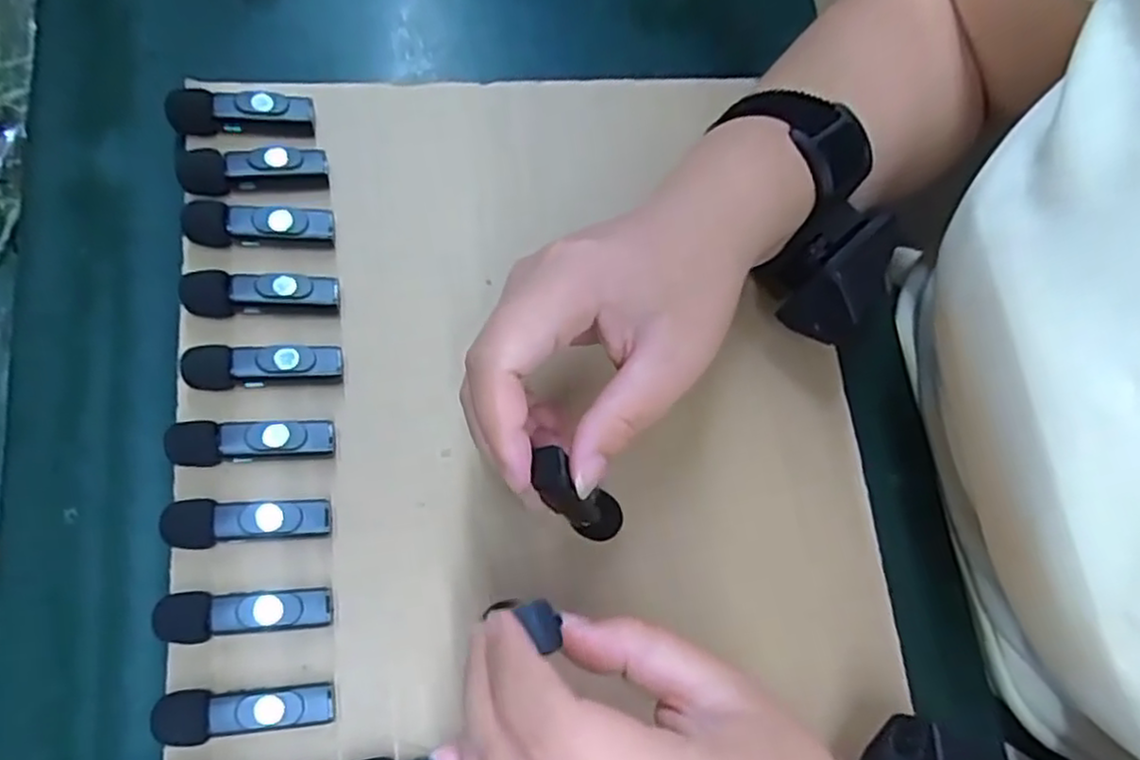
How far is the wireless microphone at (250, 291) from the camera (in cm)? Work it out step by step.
Edge pixels: (178, 293), (339, 293)
Actual span across the view ~ 7.1 cm
Span in pixels = 339 - 178 = 161 px
Focal length ~ 710 px
Depth = focal length * actual span / span in pixels = 710 * 7.1 / 161 = 31.3 cm
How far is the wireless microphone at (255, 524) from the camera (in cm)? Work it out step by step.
Edge pixels: (159, 523), (331, 523)
Actual span across the view ~ 7.0 cm
Span in pixels = 331 - 159 = 172 px
Depth = focal length * actual span / span in pixels = 710 * 7.0 / 172 = 28.9 cm
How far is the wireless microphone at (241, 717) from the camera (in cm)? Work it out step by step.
Edge pixels: (149, 720), (334, 710)
Actual span across the view ~ 7.0 cm
Span in pixels = sqrt((334 - 149)**2 + (720 - 710)**2) = 185 px
Depth = focal length * actual span / span in pixels = 710 * 7.0 / 185 = 26.9 cm
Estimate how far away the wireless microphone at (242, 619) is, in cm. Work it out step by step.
Edge pixels: (152, 620), (332, 613)
Actual span across the view ~ 7.0 cm
Span in pixels = sqrt((332 - 152)**2 + (620 - 613)**2) = 180 px
Depth = focal length * actual span / span in pixels = 710 * 7.0 / 180 = 27.6 cm
